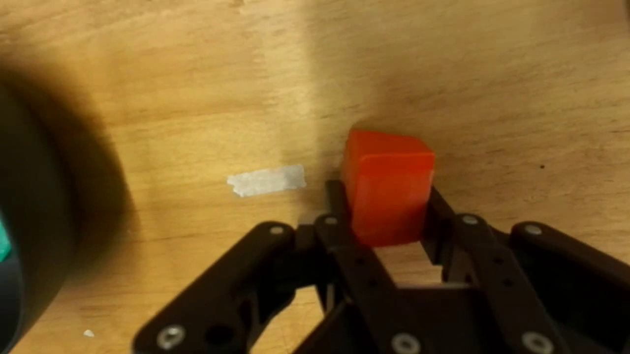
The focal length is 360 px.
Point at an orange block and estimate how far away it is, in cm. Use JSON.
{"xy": [392, 196], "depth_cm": 14.0}
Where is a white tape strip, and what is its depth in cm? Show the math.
Position in the image: (268, 180)
Opposite edges: (232, 186), (304, 175)
Size in the image = sqrt((304 - 232)^2 + (186 - 175)^2) = 73 px
Actual size ≈ 4.0 cm
Distance from the camera = focal length * actual size / size in the image = 360 * 4.0 / 73 = 19.7 cm
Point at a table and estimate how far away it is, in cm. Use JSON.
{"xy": [517, 88], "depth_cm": 15.2}
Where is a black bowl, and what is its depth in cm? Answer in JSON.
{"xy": [37, 162], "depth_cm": 16.0}
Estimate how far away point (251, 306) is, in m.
0.098
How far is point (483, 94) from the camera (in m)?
0.155
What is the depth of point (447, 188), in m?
0.172
